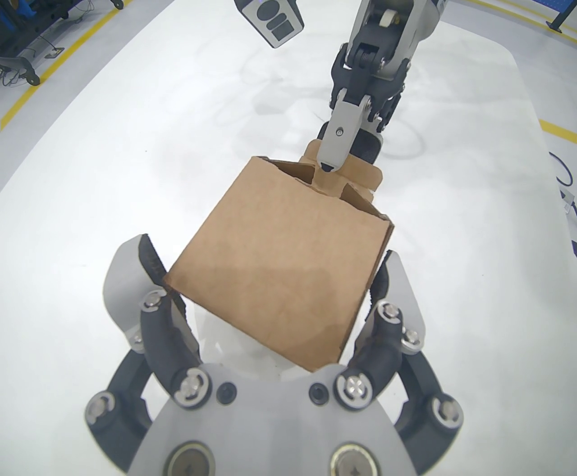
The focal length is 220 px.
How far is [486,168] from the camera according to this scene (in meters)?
0.226

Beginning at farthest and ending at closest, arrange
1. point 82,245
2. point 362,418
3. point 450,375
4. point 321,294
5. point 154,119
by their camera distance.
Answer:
point 154,119 → point 82,245 → point 450,375 → point 321,294 → point 362,418

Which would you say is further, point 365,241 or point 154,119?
point 154,119

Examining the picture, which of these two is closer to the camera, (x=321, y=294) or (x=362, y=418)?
(x=362, y=418)

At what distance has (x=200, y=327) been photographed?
0.158 m

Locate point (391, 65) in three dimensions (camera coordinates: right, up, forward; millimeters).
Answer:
(74, 112, 130)

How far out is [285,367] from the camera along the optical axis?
15.1cm

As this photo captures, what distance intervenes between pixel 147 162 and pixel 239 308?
196 mm

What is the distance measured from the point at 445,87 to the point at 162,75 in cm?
37.0

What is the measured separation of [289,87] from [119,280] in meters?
0.275

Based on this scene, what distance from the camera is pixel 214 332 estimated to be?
0.157 meters

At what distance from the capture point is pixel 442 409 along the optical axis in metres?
0.060

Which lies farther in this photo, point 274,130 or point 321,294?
point 274,130

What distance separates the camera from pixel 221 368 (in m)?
0.062

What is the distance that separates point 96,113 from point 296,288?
0.303 metres

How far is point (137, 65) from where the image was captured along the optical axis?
26.2 centimetres

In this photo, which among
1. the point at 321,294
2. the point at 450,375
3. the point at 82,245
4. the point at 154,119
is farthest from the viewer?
the point at 154,119

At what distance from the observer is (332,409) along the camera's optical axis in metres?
0.054

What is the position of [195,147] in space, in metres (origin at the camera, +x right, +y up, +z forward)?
(-0.082, 0.096, 0.217)

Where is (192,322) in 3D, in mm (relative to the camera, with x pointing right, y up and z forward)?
(-62, -60, 160)

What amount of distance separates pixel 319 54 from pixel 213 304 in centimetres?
35.0

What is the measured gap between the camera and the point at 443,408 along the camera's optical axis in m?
0.060

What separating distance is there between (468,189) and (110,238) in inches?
13.74
